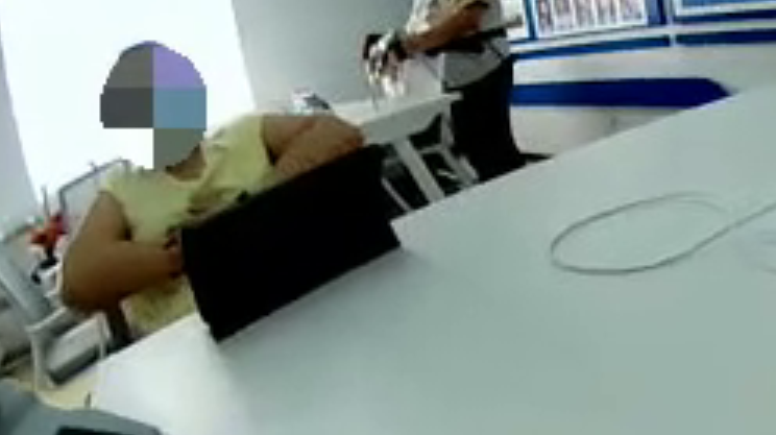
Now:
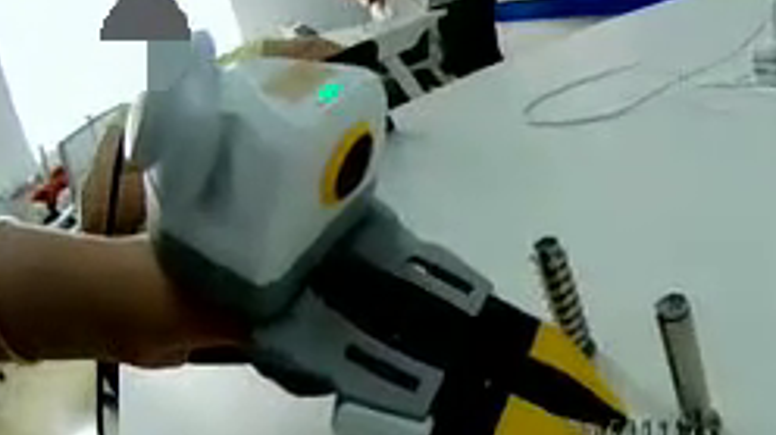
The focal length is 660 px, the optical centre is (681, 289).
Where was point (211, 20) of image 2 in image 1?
[222, 80]
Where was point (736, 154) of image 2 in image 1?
out of view
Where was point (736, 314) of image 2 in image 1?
out of view
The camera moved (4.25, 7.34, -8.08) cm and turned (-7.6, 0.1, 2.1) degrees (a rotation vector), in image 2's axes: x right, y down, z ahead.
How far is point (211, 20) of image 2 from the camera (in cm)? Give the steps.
Same point in image 1: (222, 80)
Lens distortion: too large to triangulate
Estimated depth: about 329.9 cm
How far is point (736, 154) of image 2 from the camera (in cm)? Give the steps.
Same point in image 1: out of view, so can't triangulate
Estimated depth: about 45.6 cm
